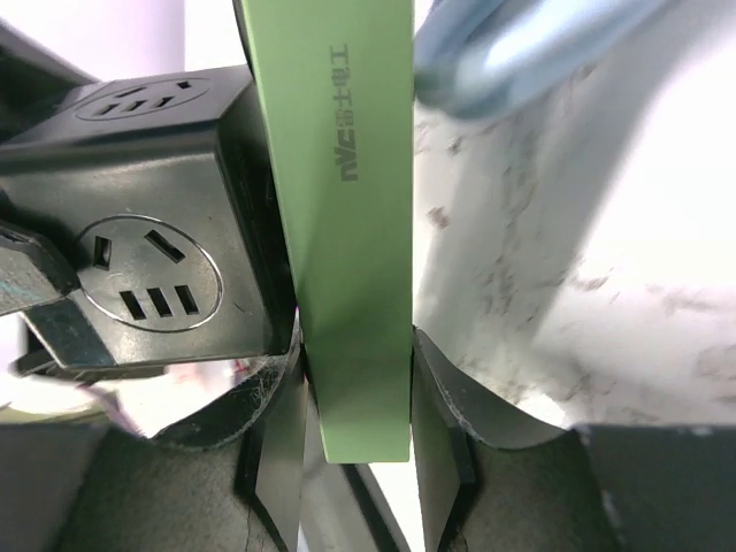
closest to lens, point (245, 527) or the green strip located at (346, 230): Point (245, 527)
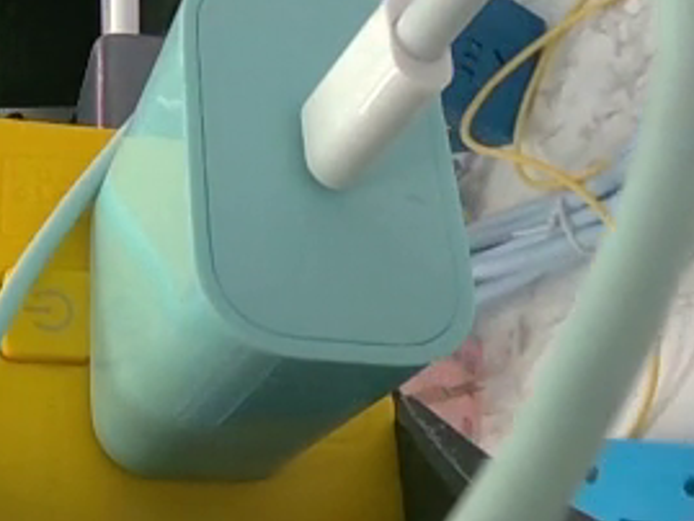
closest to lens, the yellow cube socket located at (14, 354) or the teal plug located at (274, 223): The teal plug
